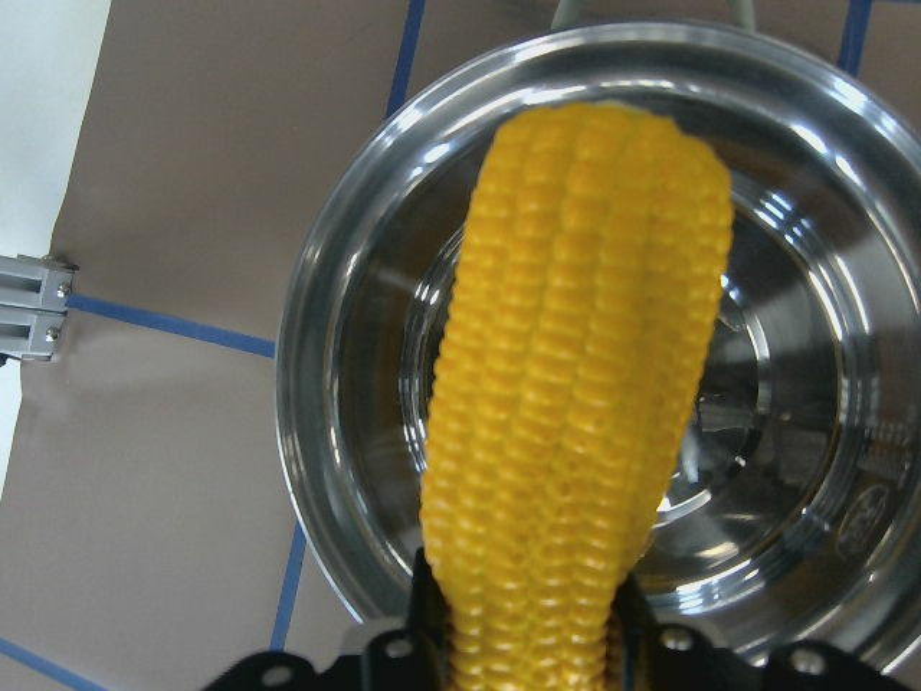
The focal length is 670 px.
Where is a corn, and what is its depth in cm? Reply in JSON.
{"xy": [599, 231], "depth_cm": 11.8}
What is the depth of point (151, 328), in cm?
43.9
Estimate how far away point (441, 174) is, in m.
0.275
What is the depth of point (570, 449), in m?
0.118
